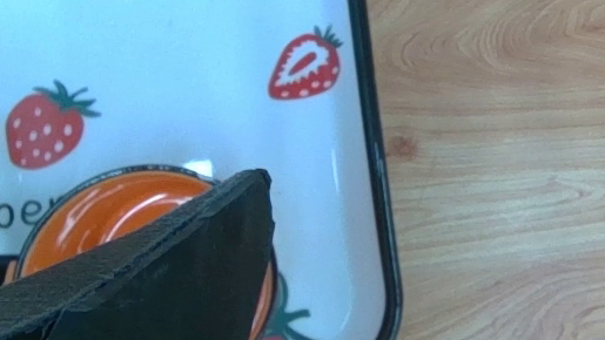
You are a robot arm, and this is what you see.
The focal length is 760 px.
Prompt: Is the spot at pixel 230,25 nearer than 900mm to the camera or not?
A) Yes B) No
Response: A

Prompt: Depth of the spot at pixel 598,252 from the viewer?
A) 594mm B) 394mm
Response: B

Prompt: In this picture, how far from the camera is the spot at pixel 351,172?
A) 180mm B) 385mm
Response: B

